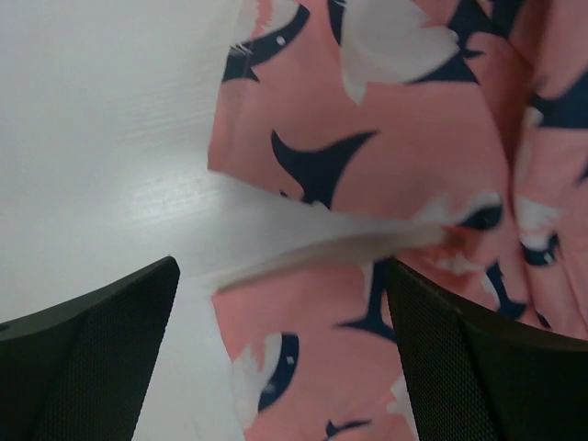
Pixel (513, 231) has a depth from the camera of 18.3 centimeters.
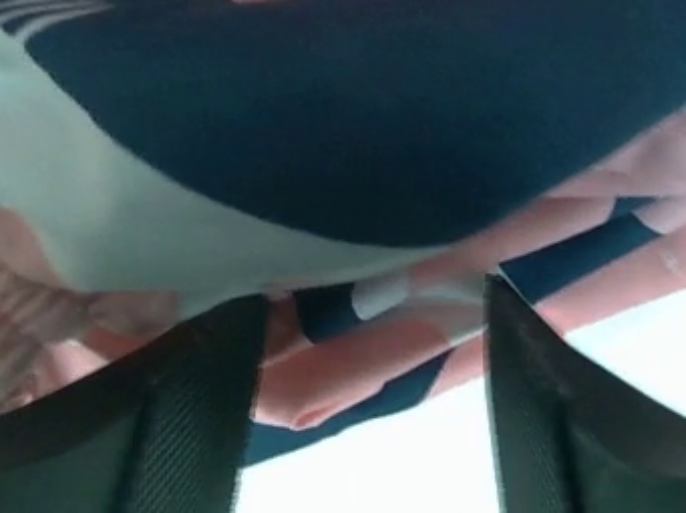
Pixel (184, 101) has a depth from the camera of 10.4 centimeters.
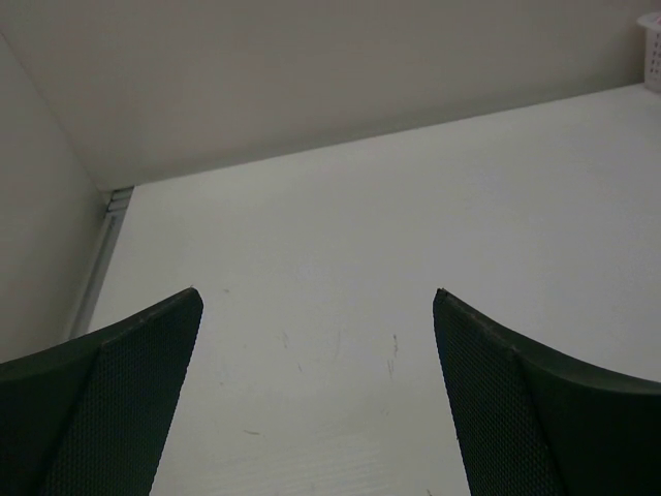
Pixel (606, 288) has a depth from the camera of 37.6 centimeters.
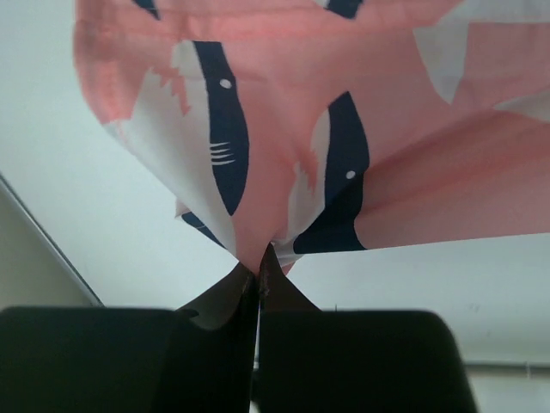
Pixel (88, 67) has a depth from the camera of 22.1 centimeters.
